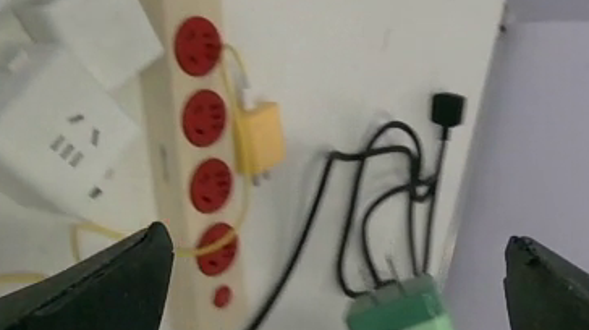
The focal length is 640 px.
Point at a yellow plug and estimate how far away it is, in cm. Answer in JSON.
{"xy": [258, 125], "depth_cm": 44.3}
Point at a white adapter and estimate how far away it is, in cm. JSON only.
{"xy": [31, 122], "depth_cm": 28.0}
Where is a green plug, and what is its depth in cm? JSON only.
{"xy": [402, 308], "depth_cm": 25.9}
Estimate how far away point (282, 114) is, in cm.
50.5
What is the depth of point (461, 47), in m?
0.751
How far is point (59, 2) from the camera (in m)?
0.311
